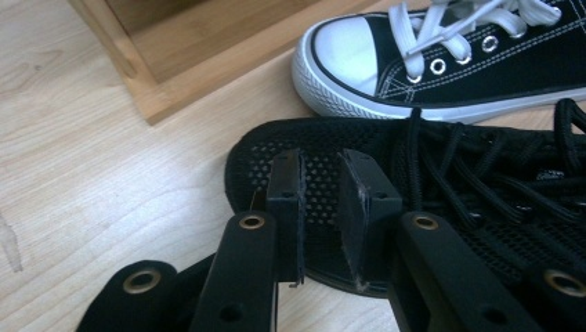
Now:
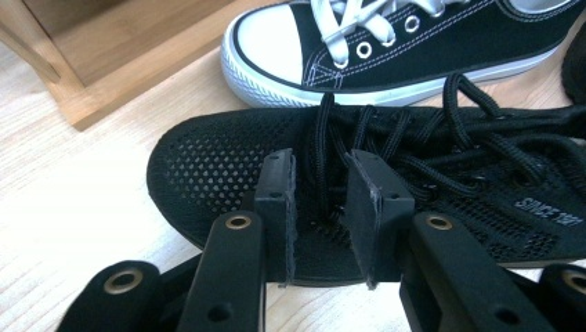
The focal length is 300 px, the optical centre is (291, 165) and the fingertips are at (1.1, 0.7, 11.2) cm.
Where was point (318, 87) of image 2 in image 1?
[390, 100]
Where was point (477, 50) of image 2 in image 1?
[552, 73]
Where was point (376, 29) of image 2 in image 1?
[453, 47]
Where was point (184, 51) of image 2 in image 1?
[252, 55]
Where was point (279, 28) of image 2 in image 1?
[357, 40]
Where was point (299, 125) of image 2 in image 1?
[384, 137]
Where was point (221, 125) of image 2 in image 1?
[303, 130]
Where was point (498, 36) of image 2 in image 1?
[576, 60]
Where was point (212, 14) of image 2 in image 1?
[282, 21]
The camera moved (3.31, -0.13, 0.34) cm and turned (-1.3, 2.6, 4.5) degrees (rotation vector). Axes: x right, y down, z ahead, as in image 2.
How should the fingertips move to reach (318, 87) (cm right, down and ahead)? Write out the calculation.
In image 1: (390, 100)
Lens distortion: small
With the camera's turn undone = (390, 100) rotated by (1.3, -2.6, -4.5) degrees = (370, 87)
Parallax in x = 370 - 318 = 52 px
Pixels from centre = 370 - 291 = 79 px
Depth = (focal length * move right - pixels from centre * move ahead) / parallax = (300 * 3.31 - 79 * 0.34) / 52 = (993 - 26.86) / 52 = 966.14 / 52 = 18.6 cm
Right of the camera = (x - centre x) * depth / focal length = (318 - 291) * 18.6 / 300 = 1.7 cm
Down from the camera = (y - centre y) * depth / focal length = (87 - 165) * 18.6 / 300 = -4.8 cm
From the fingertips = (right, down, depth) - fingertips = (1.7, -4.8, 18.6) - (1.1, 0.7, 11.2) = (0.6, -5.5, 7.4) cm
Would closing now pinch that exact spot? no
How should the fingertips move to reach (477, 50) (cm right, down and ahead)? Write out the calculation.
In image 1: (552, 73)
Lens distortion: small
With the camera's turn undone = (552, 73) rotated by (1.3, -2.6, -4.5) degrees = (523, 50)
Parallax in x = 523 - 477 = 46 px
Pixels from centre = 523 - 291 = 232 px
Depth = (focal length * move right - pixels from centre * move ahead) / parallax = (300 * 3.31 - 232 * 0.34) / 46 = (993 - 78.88) / 46 = 914.12 / 46 = 19.9 cm
Right of the camera: about 12.5 cm
Down from the camera: about -7.7 cm
From the fingertips = (right, down, depth) - fingertips = (12.5, -7.7, 19.9) - (1.1, 0.7, 11.2) = (11.4, -8.4, 8.7) cm
Would closing now pinch that exact spot? no
